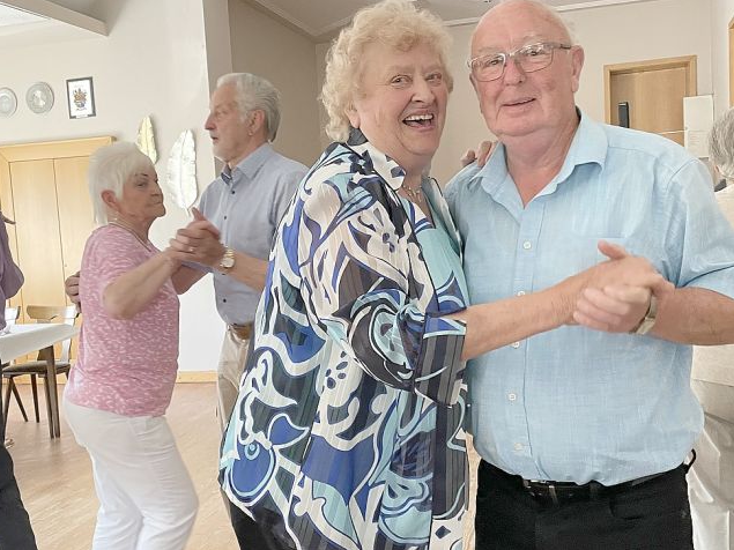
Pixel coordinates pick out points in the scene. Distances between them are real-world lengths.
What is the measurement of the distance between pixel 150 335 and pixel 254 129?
99 centimetres

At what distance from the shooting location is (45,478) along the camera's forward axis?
4.50 m

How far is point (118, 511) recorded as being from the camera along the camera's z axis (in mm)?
2266

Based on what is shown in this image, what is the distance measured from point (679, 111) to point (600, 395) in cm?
897

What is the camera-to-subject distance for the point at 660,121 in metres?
9.59

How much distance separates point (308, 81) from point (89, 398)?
8.46 meters

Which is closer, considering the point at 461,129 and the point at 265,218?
the point at 265,218

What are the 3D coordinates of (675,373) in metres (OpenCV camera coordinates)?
(0.53, 0.17, 1.40)

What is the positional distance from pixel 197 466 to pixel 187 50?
3953 mm

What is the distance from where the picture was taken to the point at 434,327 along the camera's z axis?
118 cm

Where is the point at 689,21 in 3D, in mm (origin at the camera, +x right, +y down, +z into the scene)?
(3624, -2864, 9182)

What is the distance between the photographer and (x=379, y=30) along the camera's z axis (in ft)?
4.66

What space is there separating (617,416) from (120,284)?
1351mm

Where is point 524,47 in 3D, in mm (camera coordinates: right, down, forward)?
(273, -397, 1398)

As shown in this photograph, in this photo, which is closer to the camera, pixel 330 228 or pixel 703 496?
pixel 330 228

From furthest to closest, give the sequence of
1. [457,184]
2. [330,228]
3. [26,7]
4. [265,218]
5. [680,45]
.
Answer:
[680,45] > [26,7] > [265,218] > [457,184] > [330,228]

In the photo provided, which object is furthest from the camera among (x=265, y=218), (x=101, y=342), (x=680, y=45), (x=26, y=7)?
(x=680, y=45)

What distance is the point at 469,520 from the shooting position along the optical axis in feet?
11.5

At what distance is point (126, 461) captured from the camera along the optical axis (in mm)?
2190

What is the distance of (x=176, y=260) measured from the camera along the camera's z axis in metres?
2.10

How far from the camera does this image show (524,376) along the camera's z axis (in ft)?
4.56

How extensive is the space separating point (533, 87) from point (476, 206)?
0.24 metres

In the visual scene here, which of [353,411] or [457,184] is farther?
[457,184]
